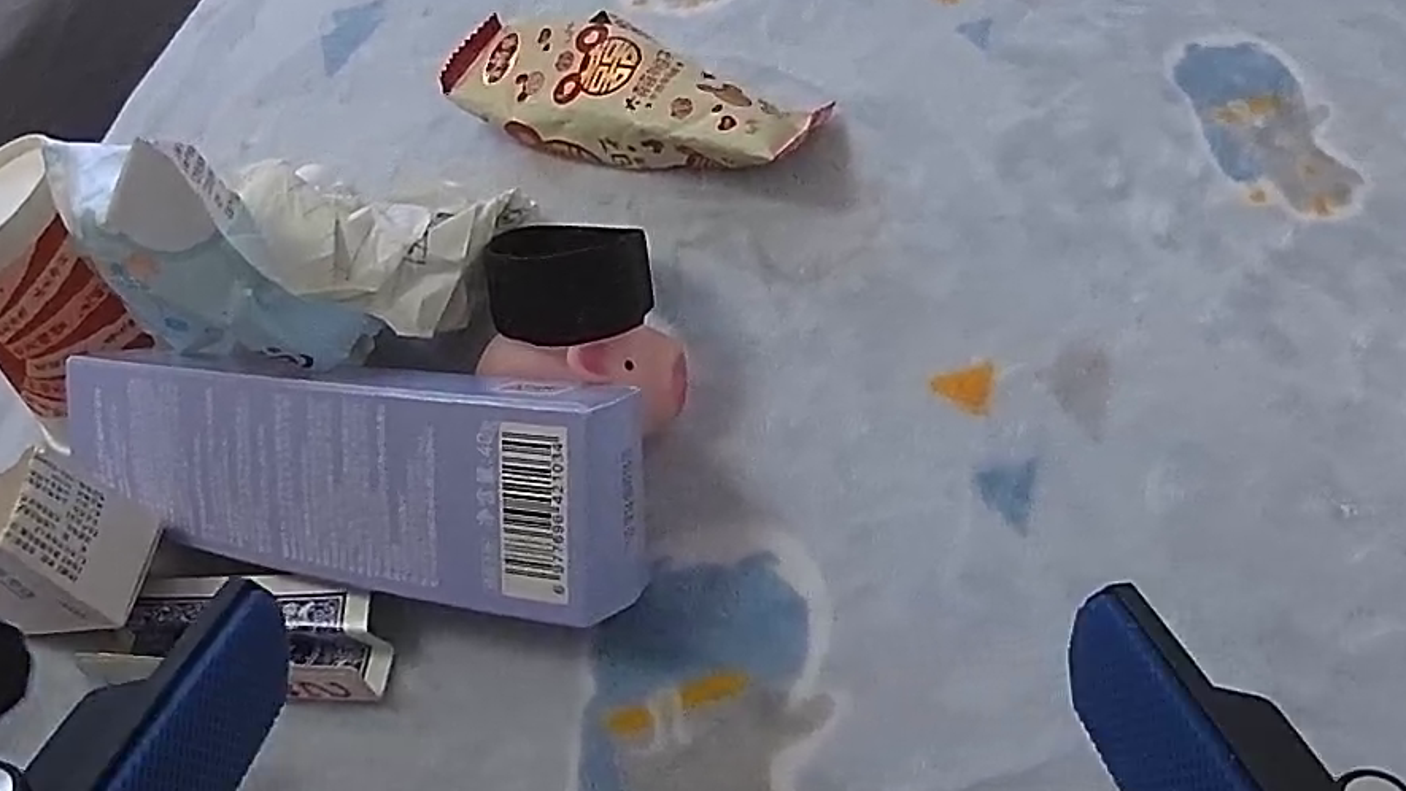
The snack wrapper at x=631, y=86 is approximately four centimetres in width.
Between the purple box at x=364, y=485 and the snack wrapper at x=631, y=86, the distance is fourteen centimetres.
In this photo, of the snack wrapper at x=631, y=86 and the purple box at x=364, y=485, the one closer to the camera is the purple box.
